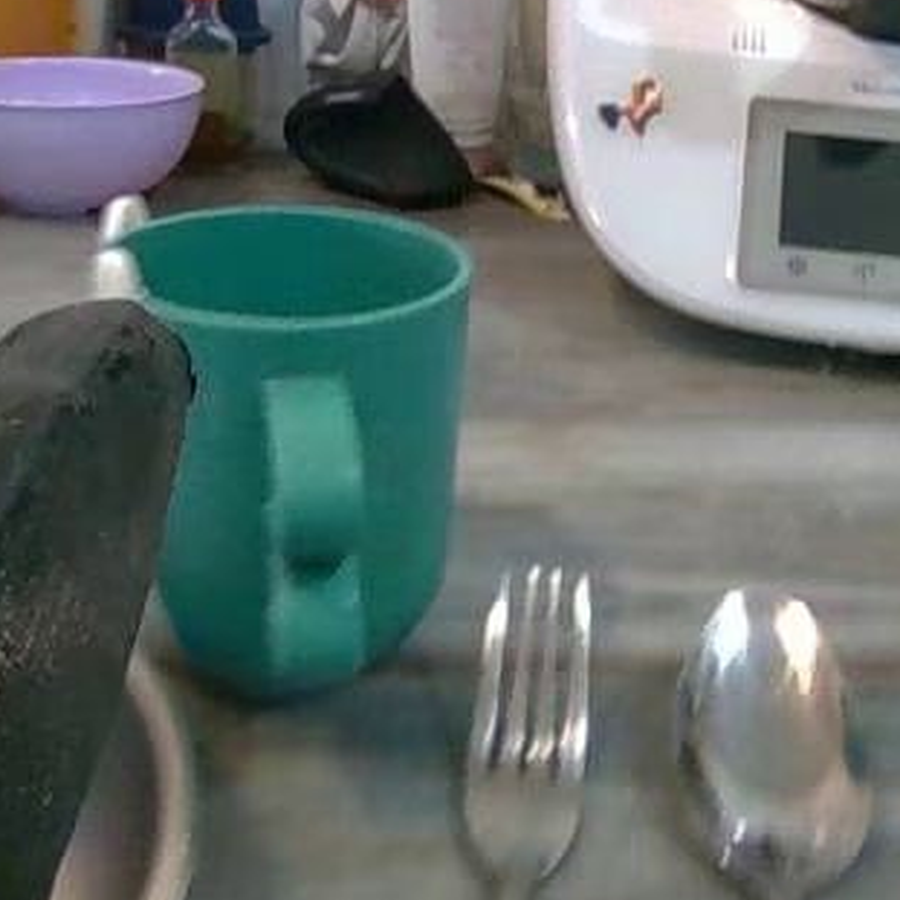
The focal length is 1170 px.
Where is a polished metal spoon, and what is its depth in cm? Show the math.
Pixel: (774, 745)
Edges: (693, 818), (860, 782)
Span in pixels = sqrt((860 - 693)^2 + (818 - 782)^2) = 171 px
Actual span ≈ 3.4 cm
Distance = focal length * actual span / span in pixels = 1170 * 3.4 / 171 = 23.3 cm
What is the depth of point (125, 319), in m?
0.092
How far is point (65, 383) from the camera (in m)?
0.079
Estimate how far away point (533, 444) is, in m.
0.380
